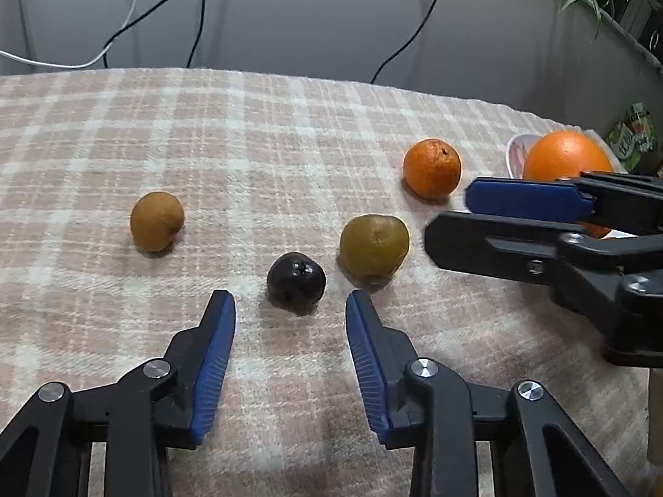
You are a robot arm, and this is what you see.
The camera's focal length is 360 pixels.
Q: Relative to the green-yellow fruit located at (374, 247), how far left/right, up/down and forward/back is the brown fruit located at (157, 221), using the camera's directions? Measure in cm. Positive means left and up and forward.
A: [9.7, 1.2, -0.7]
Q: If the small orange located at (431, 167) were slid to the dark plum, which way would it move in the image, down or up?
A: down
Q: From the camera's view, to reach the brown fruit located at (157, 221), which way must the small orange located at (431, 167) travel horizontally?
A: left
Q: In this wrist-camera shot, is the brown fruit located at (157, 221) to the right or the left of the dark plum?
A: left
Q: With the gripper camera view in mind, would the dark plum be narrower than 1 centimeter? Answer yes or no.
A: no
